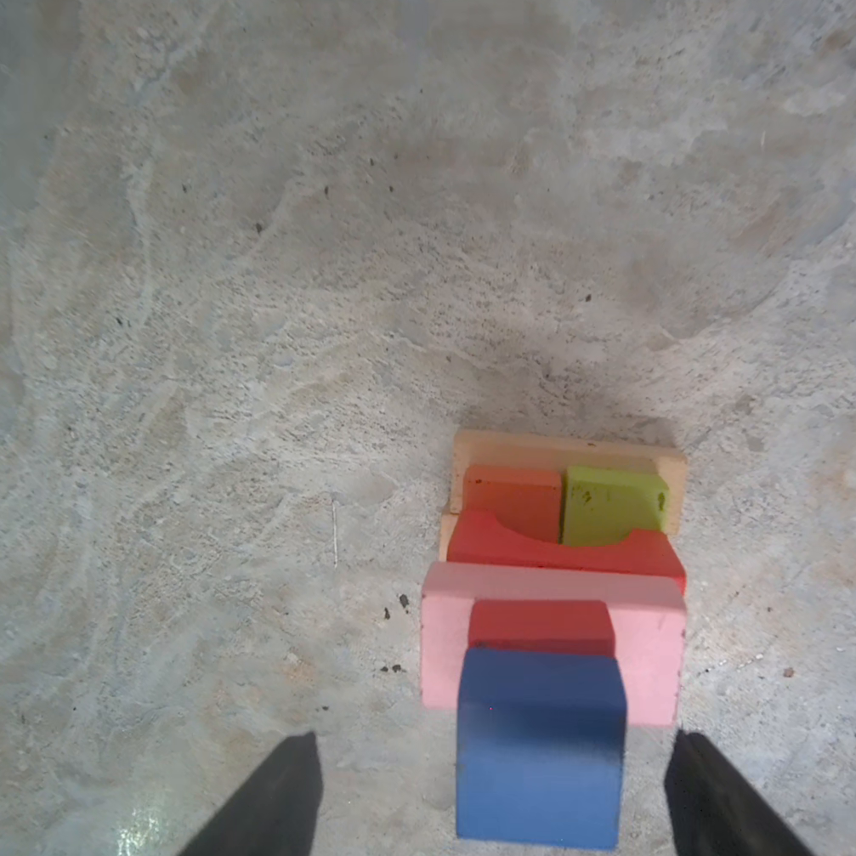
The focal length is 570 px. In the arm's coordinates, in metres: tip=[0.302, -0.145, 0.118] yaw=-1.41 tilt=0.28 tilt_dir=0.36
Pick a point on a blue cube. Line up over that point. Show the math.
Blue cube: at (537, 706)
Where the gripper would land: (496, 745)
Offset right in the picture ≈ 0.007 m
Offset up in the picture ≈ 0.007 m
Picture right, in the arm's axes = (cos(yaw), sin(yaw)) = (cos(-1.41), sin(-1.41)) = (0.160, -0.987)
Picture up, in the arm's axes = (-sin(yaw), cos(yaw)) = (0.987, 0.160)
Move = offset right × picture right + offset up × picture up = 0.007 × (0.160, -0.987) + 0.007 × (0.987, 0.160) = (0.008, -0.006) m
New position = tip + move = (0.302, -0.145) + (0.008, -0.006) = (0.310, -0.151) m
Distance to move = √(0.008² + (-0.006)²) = 0.010 m
Lined up before the move (within 0.02 m)? 0.010 < 0.02, so yes
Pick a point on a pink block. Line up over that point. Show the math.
Pink block: at (645, 600)
Where the gripper would land: (496, 745)
Offset right in the picture ≈ 0.031 m
Offset up in the picture ≈ 0.010 m
Picture right, in the arm's axes = (cos(yaw), sin(yaw)) = (cos(-1.41), sin(-1.41)) = (0.160, -0.987)
Picture up, in the arm's axes = (-sin(yaw), cos(yaw)) = (0.987, 0.160)
Move = offset right × picture right + offset up × picture up = 0.031 × (0.160, -0.987) + 0.010 × (0.987, 0.160) = (0.015, -0.029) m
New position = tip + move = (0.302, -0.145) + (0.015, -0.029) = (0.317, -0.174) m
Distance to move = √(0.015² + (-0.029)²) = 0.033 m
Lined up before the move (within 0.02 m)? 0.033 ≥ 0.02, so no
